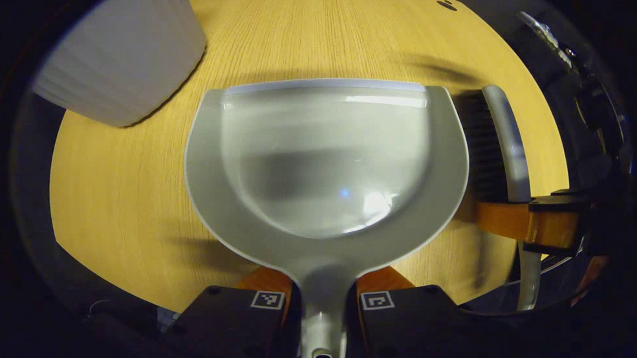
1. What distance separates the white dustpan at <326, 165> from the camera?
15.4 cm
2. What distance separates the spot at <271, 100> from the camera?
15.3 cm
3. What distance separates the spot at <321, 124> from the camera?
15.5 cm
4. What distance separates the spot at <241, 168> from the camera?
15.4 cm
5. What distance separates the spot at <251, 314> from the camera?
6.2 cm
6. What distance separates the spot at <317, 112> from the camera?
15.4 cm
